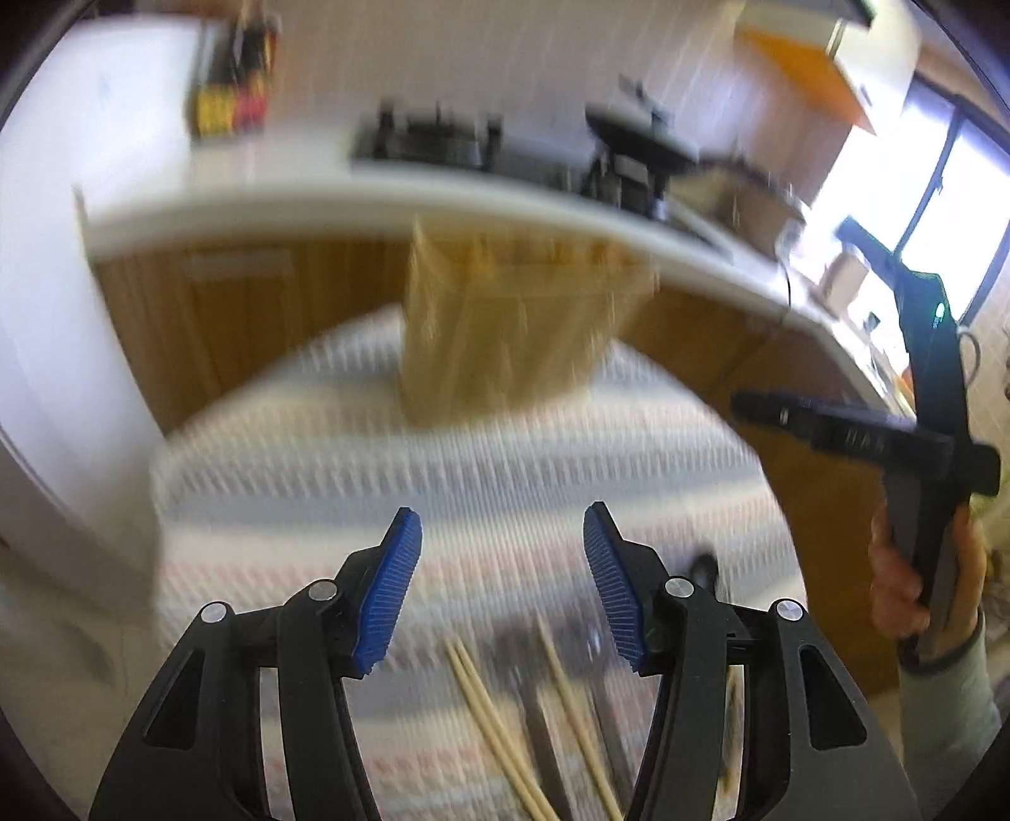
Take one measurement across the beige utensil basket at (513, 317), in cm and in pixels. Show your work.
Real size ≈ 14.1 cm
Edges: (526, 406), (533, 230)
Apparent size = √((533 - 526)² + (406 - 230)²) = 176 px
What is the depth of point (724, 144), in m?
0.883
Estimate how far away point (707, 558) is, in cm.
29.1
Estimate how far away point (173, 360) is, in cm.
39.2
